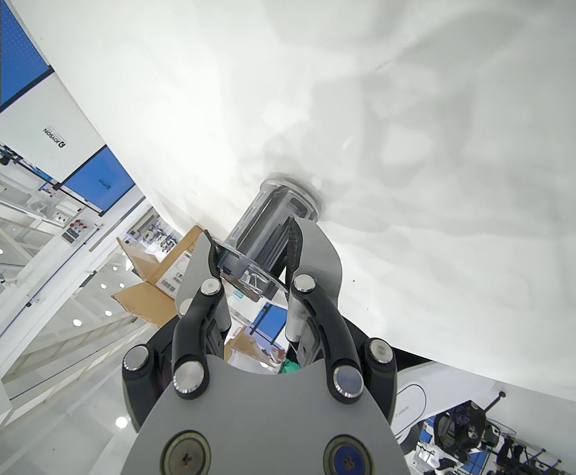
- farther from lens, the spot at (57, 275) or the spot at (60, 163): the spot at (57, 275)
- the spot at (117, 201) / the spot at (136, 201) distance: 0.33 m
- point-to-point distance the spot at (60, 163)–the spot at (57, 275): 2.30 m
